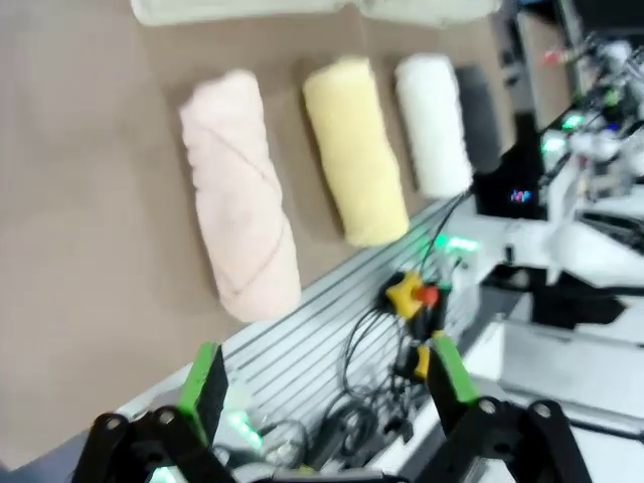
Prompt: what's the gap in depth from pixel (533, 77) to pixel (586, 394)
(a) 49 centimeters (b) 101 centimeters
Response: a

Prompt: Does the camera see pixel (169, 142) from a shorter distance than pixel (315, 190)?
(a) Yes (b) No
Response: a

Prompt: Estimate how far from the lens pixel (395, 250) is.
(a) 78 centimeters (b) 54 centimeters
Response: a

Prompt: What's the camera depth reading for pixel (178, 69)?
(a) 70 centimeters (b) 19 centimeters (c) 29 centimeters (d) 45 centimeters
Response: c

Prompt: Quick one: depth of pixel (30, 307)?
(a) 23 centimeters (b) 85 centimeters (c) 55 centimeters (d) 35 centimeters
Response: a

Prompt: Between pixel (30, 307) and pixel (315, 190), what's the distance?
(a) 62 centimeters (b) 32 centimeters
Response: b

Prompt: Find the real distance, not the image one, between pixel (178, 69) and pixel (586, 394).
(a) 281 centimeters (b) 137 centimeters
Response: a

